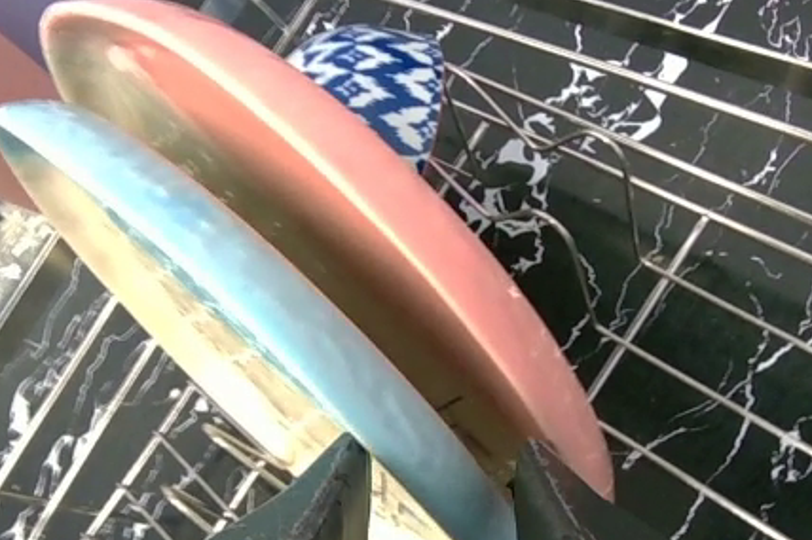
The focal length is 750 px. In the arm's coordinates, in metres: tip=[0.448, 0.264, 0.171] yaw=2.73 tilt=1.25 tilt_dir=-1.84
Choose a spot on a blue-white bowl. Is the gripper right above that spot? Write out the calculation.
Blue-white bowl: pixel (384, 72)
Going straight down, the gripper lands at: (434, 453)
Offset right in the image ≈ -0.036 m
Offset up in the image ≈ 0.139 m
Image right, in the arm's axes = (cos(yaw), sin(yaw)) = (cos(2.73), sin(2.73)) = (-0.916, 0.400)
Image up, in the arm's axes = (-sin(yaw), cos(yaw)) = (-0.400, -0.916)
Move = offset right · image right + offset up · image up = -0.036 · (-0.916, 0.400) + 0.139 · (-0.400, -0.916) = (-0.023, -0.142) m
New position = tip + move = (0.448, 0.264) + (-0.023, -0.142) = (0.425, 0.122) m
Length of the move = √((-0.023)² + (-0.142)²) = 0.144 m
Lined up (within 0.02 m)? 0.144 ≥ 0.02, so no
